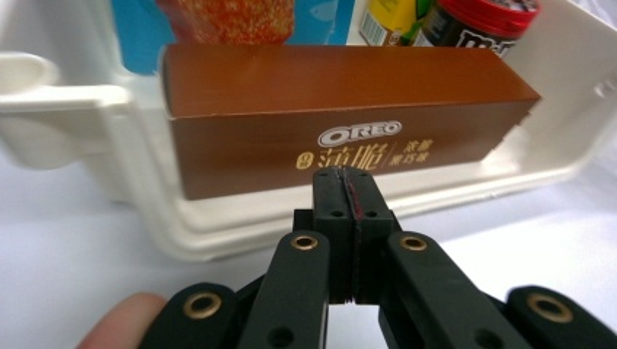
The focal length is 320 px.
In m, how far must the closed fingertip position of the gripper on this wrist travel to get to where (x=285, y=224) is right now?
0.038

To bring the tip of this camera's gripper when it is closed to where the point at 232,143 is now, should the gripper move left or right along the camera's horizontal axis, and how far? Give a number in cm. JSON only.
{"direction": "left", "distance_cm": 4.1}

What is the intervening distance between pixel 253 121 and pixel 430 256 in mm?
82

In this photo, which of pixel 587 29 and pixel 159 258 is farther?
pixel 587 29

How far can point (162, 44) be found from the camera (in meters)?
0.181

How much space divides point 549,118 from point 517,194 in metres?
0.067

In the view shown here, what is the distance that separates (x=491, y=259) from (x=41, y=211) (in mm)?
216

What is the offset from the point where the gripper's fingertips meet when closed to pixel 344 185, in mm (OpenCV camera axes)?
(1, -4, -15)

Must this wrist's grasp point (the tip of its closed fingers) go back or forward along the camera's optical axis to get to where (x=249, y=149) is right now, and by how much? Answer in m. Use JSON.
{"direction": "forward", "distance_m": 0.019}

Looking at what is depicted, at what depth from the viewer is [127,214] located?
141mm

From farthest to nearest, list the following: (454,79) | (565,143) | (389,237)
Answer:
(565,143), (454,79), (389,237)

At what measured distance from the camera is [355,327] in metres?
0.130

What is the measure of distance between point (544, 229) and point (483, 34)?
0.127m

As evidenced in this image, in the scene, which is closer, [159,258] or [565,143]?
[159,258]

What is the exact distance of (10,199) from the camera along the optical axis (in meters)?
0.135

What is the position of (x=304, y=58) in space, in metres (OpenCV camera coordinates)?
(-0.002, -0.055, 0.148)

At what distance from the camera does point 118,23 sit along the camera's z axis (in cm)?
16.9

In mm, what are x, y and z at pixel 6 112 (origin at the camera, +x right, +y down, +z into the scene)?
(-71, -15, 73)

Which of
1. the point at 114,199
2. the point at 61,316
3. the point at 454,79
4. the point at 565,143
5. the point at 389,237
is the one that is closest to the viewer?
the point at 389,237

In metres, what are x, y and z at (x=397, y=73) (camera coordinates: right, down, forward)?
(0.044, -0.050, 0.156)

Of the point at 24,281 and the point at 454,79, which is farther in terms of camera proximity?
the point at 454,79

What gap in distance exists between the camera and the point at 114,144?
84 mm

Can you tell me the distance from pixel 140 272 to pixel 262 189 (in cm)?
6.3

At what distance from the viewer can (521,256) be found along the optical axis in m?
0.172

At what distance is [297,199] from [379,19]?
18.3 cm

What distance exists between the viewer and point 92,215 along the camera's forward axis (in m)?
0.137

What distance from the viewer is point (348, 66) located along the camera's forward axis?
0.151 m
